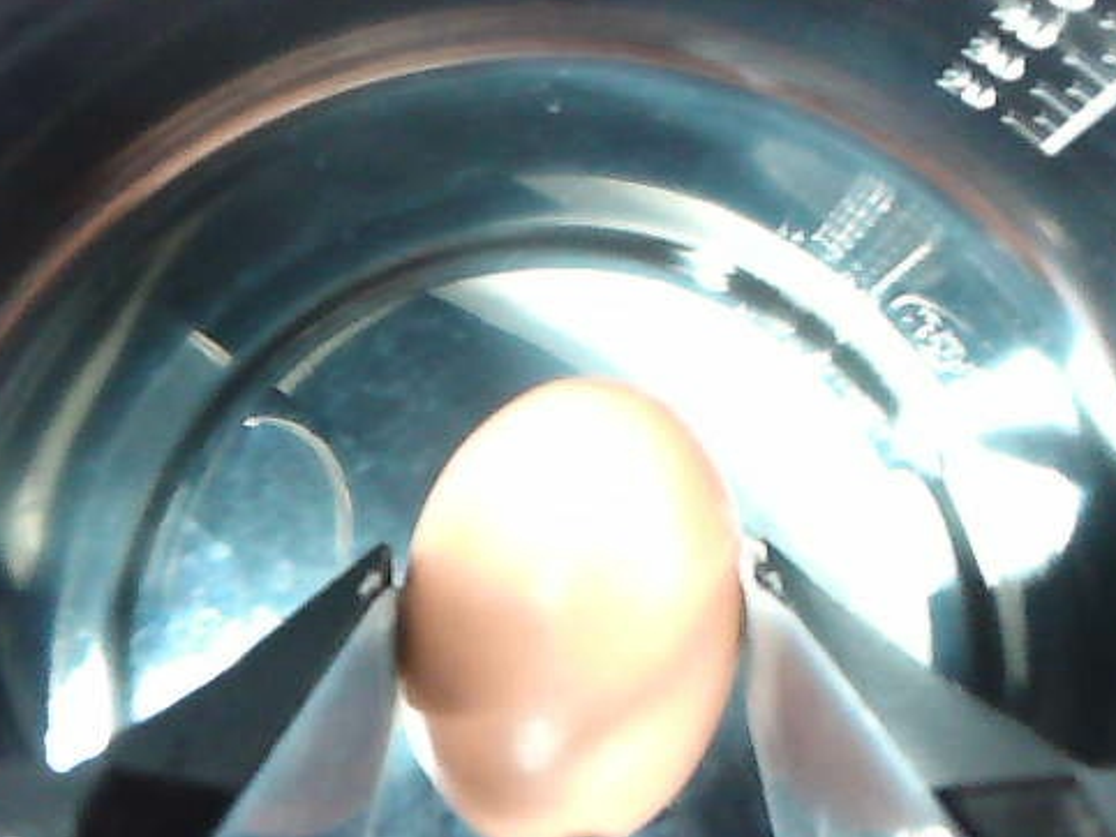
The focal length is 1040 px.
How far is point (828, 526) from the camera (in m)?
0.186
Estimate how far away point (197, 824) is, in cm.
8.0
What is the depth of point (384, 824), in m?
0.167
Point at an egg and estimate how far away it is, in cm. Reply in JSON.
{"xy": [571, 604], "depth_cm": 11.1}
